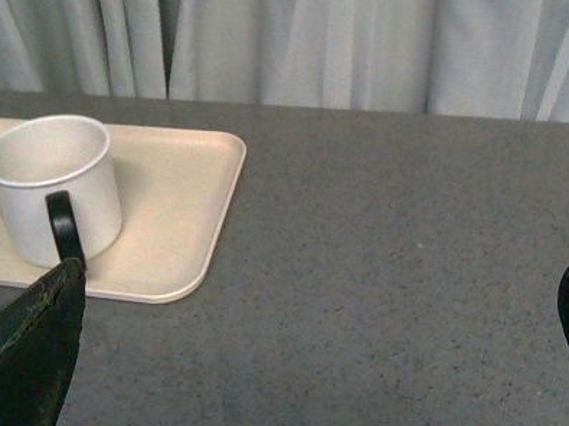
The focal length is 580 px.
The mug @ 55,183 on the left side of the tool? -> Yes
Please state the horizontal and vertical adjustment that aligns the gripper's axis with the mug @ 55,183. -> 6.3 in left; 5.7 in down
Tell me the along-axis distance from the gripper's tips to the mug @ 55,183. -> 9.9 in
